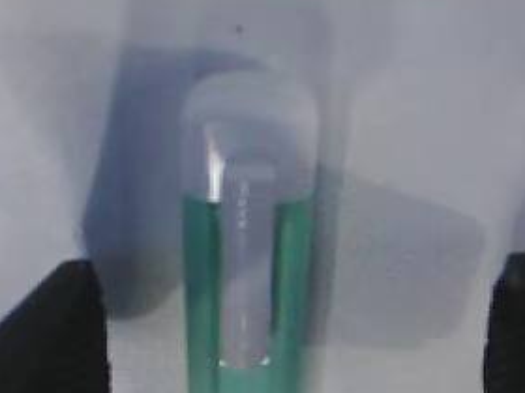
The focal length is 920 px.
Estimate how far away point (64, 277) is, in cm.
10.9
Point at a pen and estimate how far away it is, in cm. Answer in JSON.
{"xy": [248, 118], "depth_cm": 10.1}
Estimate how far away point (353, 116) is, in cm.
11.1
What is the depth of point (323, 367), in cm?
13.3
